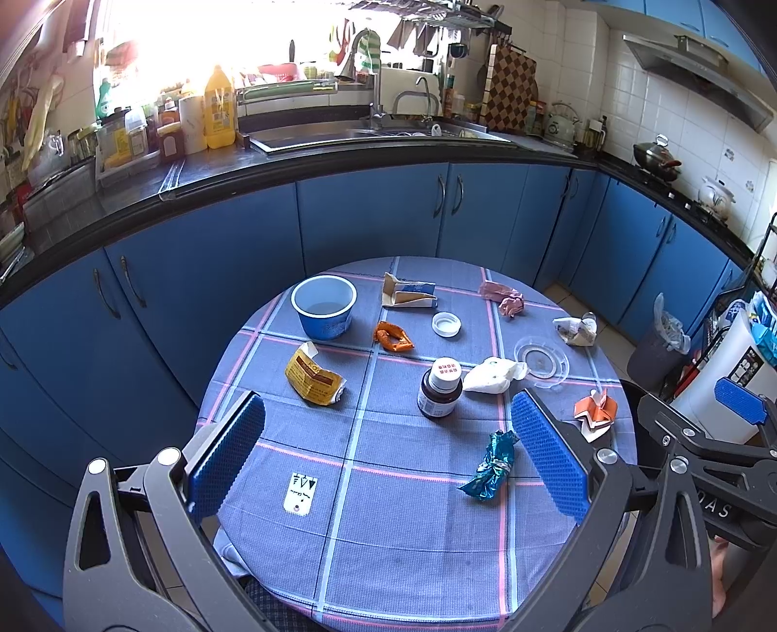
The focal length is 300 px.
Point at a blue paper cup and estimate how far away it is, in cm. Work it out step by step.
Position in the image: (325, 299)
Edge pixels: (299, 318), (356, 292)
Size in pixels = √((356 - 299)² + (318 - 292)²) = 63 px
Real size ≈ 8.2 cm
Distance = focal length · real size / size in pixels = 300 · 8.2 / 63 = 39.0 cm
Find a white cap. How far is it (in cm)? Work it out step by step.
Position in the image: (446, 372)
Edge pixels: (441, 392), (450, 357)
Size in pixels = √((450 - 441)² + (392 - 357)²) = 36 px
Real size ≈ 3.5 cm
Distance = focal length · real size / size in pixels = 300 · 3.5 / 36 = 29.2 cm
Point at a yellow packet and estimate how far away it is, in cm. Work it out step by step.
Position in the image: (316, 385)
Edge pixels: (293, 354), (335, 402)
Size in pixels = √((335 - 293)² + (402 - 354)²) = 64 px
Real size ≈ 7.2 cm
Distance = focal length · real size / size in pixels = 300 · 7.2 / 64 = 33.8 cm
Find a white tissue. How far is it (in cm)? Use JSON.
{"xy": [492, 376], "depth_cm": 33.9}
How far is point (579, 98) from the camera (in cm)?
115.4
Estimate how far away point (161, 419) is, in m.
0.573
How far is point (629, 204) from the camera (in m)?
1.025
